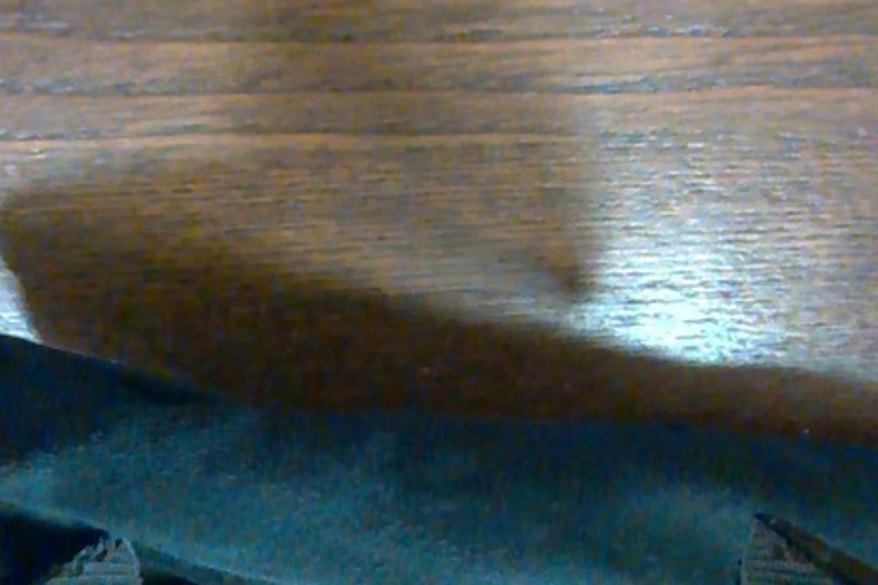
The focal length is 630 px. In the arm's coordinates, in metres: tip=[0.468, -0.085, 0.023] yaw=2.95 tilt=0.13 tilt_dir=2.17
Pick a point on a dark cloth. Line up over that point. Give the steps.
Dark cloth: pixel (363, 541)
Going straight down, the gripper lands at: (428, 439)
Offset right in the picture: about -0.013 m
Offset up in the picture: about -0.018 m
Picture right, in the arm's axes = (cos(yaw), sin(yaw)) = (cos(2.95), sin(2.95)) = (-0.982, 0.190)
Picture up, in the arm's axes = (-sin(yaw), cos(yaw)) = (-0.190, -0.982)
Move = offset right * picture right + offset up * picture up = -0.013 * (-0.982, 0.190) + (-0.018) * (-0.190, -0.982) = (0.016, 0.015) m
Target = tip + move = (0.468, -0.085) + (0.016, 0.015) = (0.484, -0.070) m
Distance to move = sqrt(0.016^2 + 0.015^2) = 0.022 m
Lined up already (within 0.02 m)? 0.022 >= 0.02, so no
